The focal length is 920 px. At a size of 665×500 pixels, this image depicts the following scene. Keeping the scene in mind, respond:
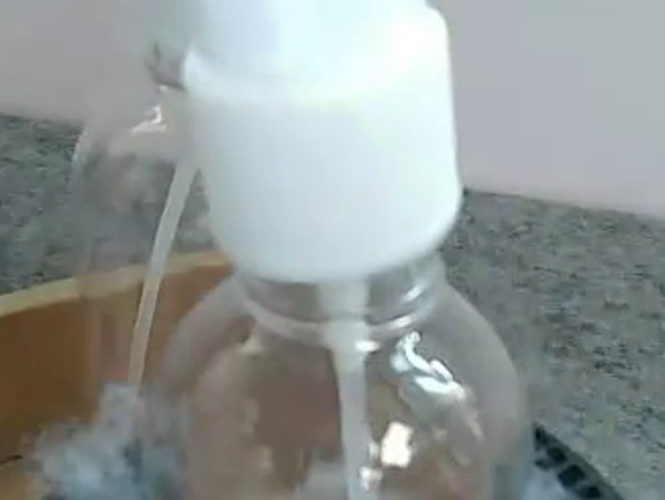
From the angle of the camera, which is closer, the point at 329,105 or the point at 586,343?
the point at 329,105

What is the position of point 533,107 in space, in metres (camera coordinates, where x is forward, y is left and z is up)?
(0.279, -0.057, 0.041)

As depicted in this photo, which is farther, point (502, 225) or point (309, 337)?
point (502, 225)

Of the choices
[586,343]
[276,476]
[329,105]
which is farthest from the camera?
[586,343]

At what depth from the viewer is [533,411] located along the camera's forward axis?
221 millimetres

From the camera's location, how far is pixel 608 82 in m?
0.272

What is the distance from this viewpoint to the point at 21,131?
29.5 cm

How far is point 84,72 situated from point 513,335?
0.155 meters

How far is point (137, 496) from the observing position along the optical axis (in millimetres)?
106

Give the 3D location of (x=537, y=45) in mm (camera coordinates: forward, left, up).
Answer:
(268, -56, 56)

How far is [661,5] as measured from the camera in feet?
0.846

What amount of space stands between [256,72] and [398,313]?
1.28 inches

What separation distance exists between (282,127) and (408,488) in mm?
44

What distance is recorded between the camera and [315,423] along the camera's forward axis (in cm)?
10.2

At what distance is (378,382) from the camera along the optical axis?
10.2 centimetres

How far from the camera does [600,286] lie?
0.262 meters

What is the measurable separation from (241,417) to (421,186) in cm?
3.4

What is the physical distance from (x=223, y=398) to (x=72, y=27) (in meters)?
0.208

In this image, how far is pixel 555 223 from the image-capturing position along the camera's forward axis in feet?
0.935

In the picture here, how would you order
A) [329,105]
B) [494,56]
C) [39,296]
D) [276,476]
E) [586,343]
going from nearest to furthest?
1. [329,105]
2. [276,476]
3. [39,296]
4. [586,343]
5. [494,56]

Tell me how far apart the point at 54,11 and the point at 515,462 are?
0.735 feet

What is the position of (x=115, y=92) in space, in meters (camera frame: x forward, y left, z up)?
(0.293, 0.070, 0.051)

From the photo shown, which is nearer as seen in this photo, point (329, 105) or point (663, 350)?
point (329, 105)
